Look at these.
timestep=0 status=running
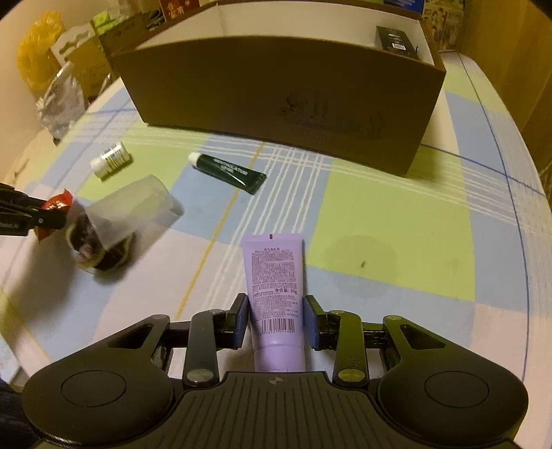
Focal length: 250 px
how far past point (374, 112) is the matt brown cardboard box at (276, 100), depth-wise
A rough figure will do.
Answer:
3 centimetres
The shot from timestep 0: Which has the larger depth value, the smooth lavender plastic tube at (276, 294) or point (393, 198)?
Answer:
Point (393, 198)
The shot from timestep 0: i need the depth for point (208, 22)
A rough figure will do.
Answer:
32 centimetres
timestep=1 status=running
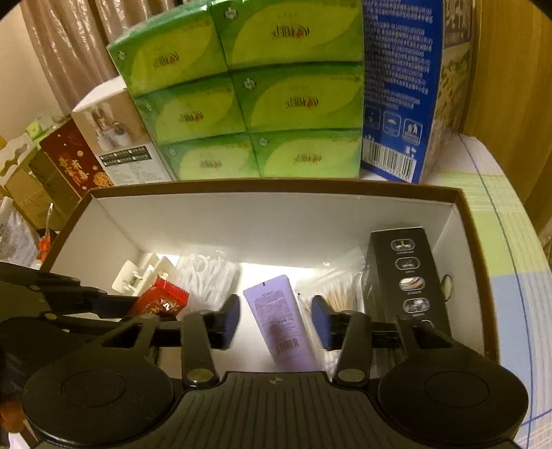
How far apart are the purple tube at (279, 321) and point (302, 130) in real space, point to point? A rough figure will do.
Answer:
20 centimetres
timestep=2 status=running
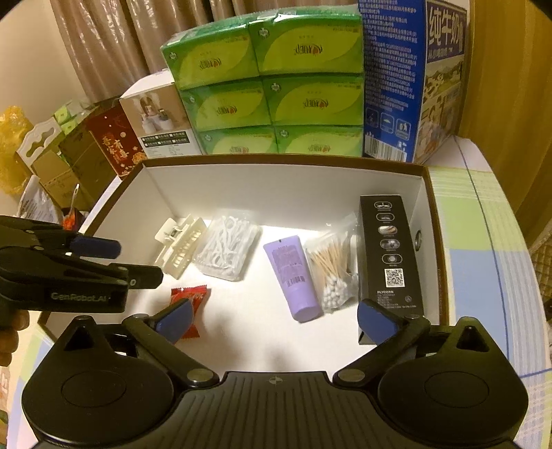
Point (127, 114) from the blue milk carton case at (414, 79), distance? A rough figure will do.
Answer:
46 centimetres
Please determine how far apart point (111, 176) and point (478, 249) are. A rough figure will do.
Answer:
138 centimetres
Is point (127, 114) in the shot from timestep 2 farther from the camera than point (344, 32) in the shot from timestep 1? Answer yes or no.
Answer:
Yes
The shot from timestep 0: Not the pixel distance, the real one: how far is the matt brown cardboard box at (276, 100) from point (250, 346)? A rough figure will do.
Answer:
20 centimetres
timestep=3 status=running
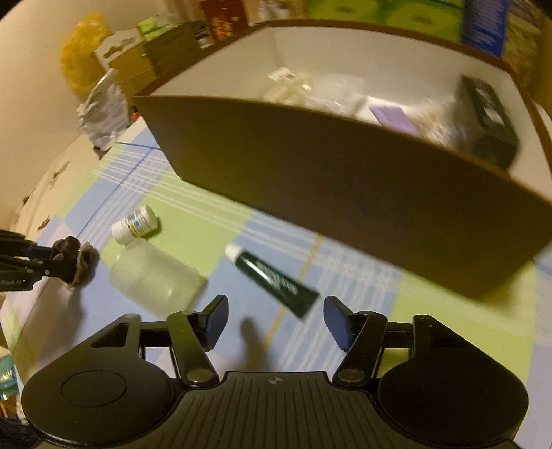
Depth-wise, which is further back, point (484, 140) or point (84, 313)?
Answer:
Point (84, 313)
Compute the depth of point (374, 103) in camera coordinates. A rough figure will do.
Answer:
30 centimetres
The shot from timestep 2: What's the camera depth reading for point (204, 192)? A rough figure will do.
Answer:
32 centimetres
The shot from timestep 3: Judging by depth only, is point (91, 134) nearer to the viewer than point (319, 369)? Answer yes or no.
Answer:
No
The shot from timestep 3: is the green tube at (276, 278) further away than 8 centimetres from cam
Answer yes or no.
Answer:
Yes
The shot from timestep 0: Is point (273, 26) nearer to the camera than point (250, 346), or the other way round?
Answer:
Point (250, 346)
